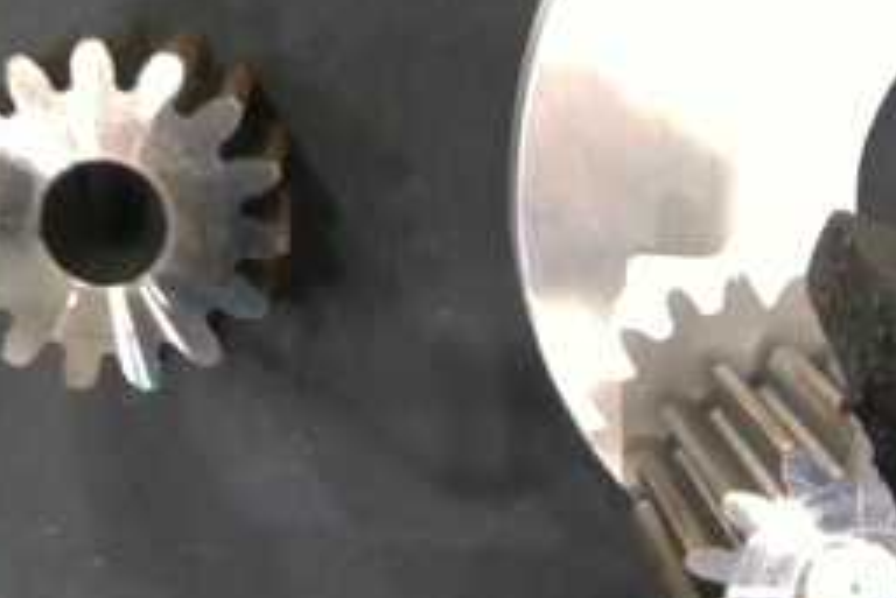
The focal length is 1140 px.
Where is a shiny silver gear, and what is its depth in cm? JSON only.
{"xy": [92, 120], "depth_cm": 12.6}
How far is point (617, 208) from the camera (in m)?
0.148
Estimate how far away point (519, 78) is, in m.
0.148
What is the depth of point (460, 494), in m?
0.168
